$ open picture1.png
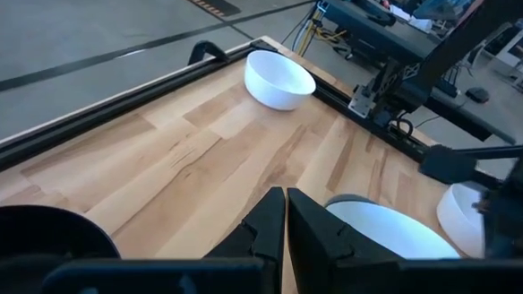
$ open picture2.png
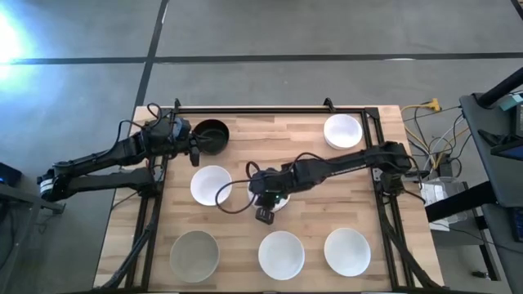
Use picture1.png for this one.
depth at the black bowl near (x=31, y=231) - 0.25 m.
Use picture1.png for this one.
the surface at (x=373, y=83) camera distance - 0.87 m.
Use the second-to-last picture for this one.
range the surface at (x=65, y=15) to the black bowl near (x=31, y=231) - 2.35 m.
